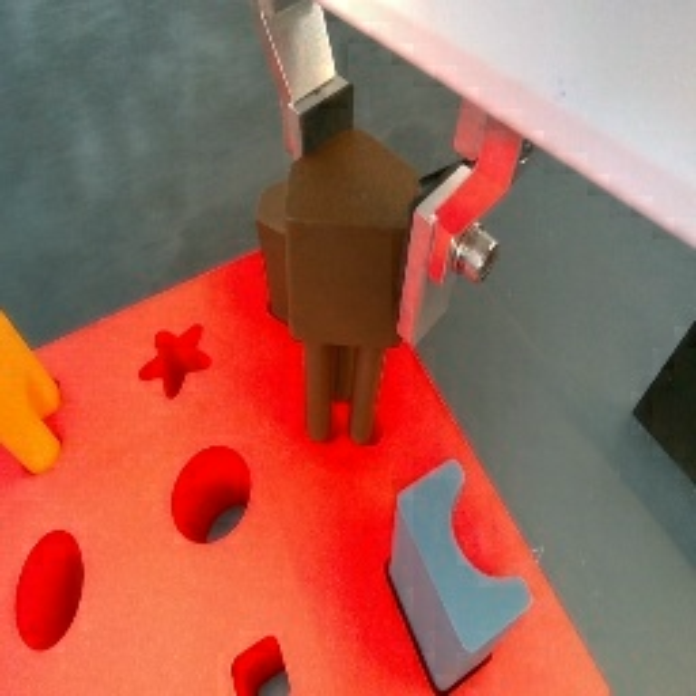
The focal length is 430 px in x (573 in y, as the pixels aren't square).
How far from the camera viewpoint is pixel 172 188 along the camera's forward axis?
30.7 centimetres

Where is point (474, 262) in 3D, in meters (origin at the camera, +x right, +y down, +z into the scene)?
(0.033, -0.016, 0.104)

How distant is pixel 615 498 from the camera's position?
23.5 cm

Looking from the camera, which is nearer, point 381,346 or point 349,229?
point 349,229

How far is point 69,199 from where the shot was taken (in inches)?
11.26

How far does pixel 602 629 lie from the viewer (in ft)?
0.671

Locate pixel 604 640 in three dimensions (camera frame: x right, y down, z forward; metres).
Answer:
(0.127, 0.104, 0.202)

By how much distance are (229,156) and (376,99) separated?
126 millimetres

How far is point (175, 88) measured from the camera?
302mm

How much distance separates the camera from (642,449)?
0.248m

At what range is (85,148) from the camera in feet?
0.942

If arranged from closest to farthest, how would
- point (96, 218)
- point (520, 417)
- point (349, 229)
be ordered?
point (349, 229) → point (520, 417) → point (96, 218)

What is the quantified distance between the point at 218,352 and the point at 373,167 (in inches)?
5.19

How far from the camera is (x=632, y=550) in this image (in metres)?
0.221

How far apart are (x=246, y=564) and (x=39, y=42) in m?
0.285

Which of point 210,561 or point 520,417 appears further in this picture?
point 520,417

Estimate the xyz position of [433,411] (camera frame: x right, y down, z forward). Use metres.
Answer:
(0.046, 0.022, 0.207)

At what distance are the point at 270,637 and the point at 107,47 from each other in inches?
11.73

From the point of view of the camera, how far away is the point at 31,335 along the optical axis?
28.4 centimetres

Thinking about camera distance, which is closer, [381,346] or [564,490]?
[381,346]

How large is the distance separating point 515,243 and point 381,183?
0.245 m

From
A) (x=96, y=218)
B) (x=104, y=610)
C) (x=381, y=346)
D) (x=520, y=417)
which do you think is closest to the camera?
(x=381, y=346)

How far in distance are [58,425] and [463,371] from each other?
23.4 cm
